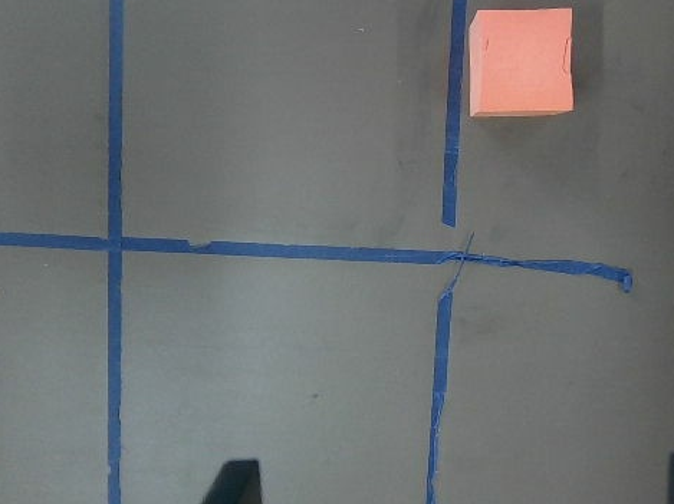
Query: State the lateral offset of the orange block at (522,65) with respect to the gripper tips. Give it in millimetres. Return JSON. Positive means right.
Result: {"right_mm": 55}
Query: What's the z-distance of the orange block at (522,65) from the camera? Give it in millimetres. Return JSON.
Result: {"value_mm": 414}
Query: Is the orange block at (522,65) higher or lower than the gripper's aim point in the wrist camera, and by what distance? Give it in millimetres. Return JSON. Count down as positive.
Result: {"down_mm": -134}
